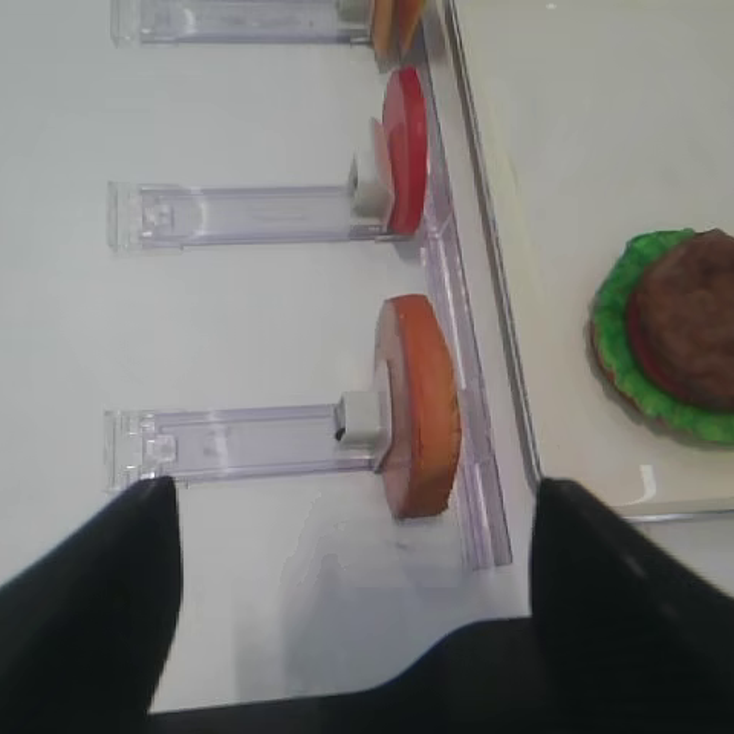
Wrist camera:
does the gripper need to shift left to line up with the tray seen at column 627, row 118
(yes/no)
no
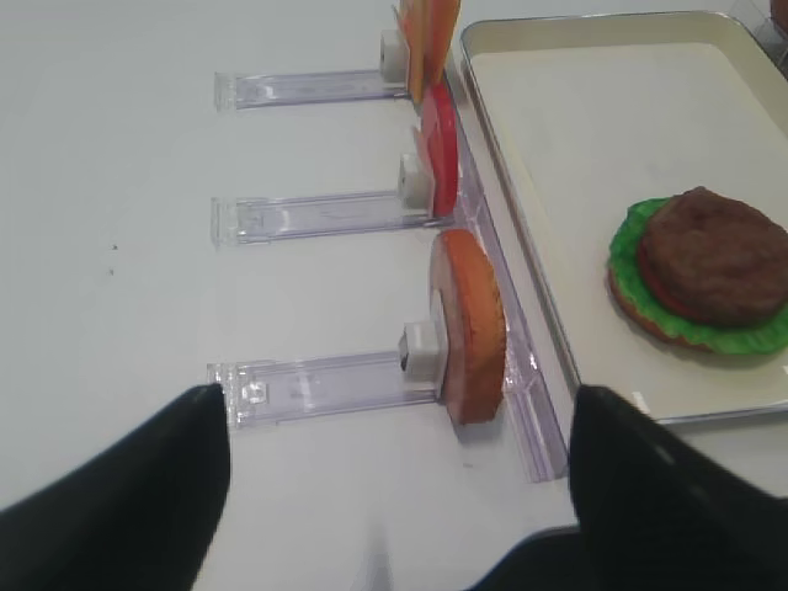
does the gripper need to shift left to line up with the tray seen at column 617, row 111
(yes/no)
no
